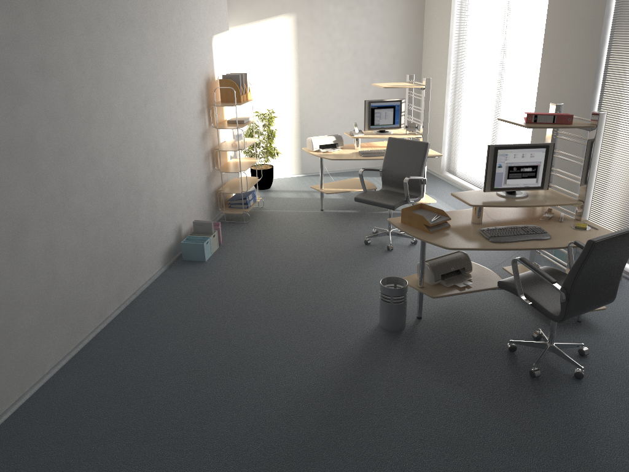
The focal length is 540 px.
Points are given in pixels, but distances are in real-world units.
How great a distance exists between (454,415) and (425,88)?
4.31 metres

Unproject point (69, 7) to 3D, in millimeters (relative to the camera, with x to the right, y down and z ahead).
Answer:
(-1682, -1572, 3743)

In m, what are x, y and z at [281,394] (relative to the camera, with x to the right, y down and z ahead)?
(-0.21, 1.02, 3.49)

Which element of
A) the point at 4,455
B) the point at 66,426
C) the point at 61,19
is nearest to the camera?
the point at 4,455

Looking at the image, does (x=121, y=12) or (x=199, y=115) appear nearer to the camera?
(x=121, y=12)

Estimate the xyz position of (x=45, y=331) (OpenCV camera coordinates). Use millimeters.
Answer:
(-1818, 645, 3677)

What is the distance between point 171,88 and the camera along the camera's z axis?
17.3ft

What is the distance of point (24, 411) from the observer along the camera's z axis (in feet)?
11.1

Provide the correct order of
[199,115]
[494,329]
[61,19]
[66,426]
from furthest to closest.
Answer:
1. [199,115]
2. [494,329]
3. [61,19]
4. [66,426]

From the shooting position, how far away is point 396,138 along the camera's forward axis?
5.77m

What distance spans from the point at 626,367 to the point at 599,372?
208mm

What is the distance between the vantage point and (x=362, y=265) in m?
5.29

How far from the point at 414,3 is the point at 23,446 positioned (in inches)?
291

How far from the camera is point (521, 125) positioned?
405 cm

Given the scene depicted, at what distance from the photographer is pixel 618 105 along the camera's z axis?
16.1ft

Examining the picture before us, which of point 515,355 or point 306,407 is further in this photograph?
point 515,355

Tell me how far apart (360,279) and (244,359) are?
1.54 metres

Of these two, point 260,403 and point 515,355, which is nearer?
point 260,403

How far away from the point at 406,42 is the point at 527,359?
5746 millimetres

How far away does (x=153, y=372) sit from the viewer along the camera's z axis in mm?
3745

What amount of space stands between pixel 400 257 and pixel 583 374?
2221mm

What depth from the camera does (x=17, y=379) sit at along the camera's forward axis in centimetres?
344

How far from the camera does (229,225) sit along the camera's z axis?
21.0ft
